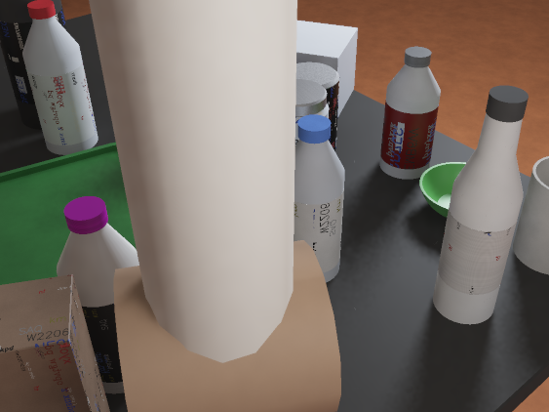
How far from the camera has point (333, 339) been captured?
14.19 inches

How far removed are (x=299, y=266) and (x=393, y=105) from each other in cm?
45.3

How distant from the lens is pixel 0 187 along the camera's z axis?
82.7 cm

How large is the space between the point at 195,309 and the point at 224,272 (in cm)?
2.9

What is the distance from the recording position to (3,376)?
0.42 m

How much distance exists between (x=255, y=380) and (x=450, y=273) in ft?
1.03

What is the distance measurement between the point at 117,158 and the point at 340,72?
32.4cm

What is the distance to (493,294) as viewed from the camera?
0.62 m

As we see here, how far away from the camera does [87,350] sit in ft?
1.58

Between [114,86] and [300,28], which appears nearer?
[114,86]

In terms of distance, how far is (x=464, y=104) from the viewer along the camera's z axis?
228.5 cm

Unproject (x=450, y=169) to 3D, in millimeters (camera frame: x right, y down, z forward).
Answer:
(215, -45, 804)

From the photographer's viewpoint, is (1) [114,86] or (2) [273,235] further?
(2) [273,235]

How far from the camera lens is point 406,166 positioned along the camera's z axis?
2.696ft

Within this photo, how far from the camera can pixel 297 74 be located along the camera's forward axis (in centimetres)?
82.5

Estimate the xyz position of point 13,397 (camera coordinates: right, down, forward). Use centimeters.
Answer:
(-16.9, 12.4, 43.6)
